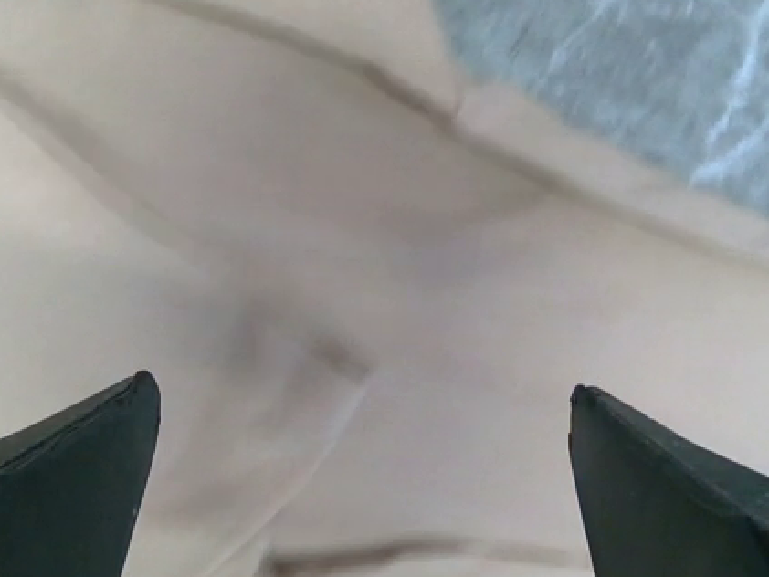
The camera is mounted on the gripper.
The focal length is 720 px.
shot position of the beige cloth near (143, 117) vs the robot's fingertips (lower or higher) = higher
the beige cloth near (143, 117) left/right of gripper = left
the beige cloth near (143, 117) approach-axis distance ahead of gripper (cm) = 8
